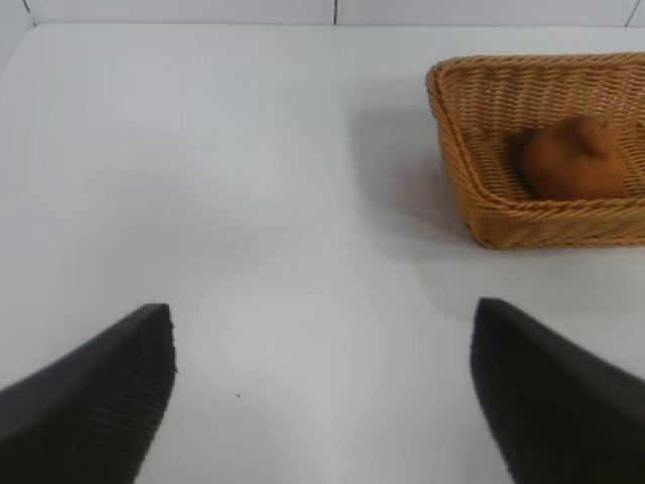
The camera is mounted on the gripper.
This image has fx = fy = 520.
Measured from the camera, the point at (308, 284) is 0.422 m away.
The distance between the lens and the point at (256, 326) is 0.397 m.
Measured from the camera, the point at (390, 131) is 0.547 m away.
From the lens, the point at (83, 75) is about 0.591 m away.
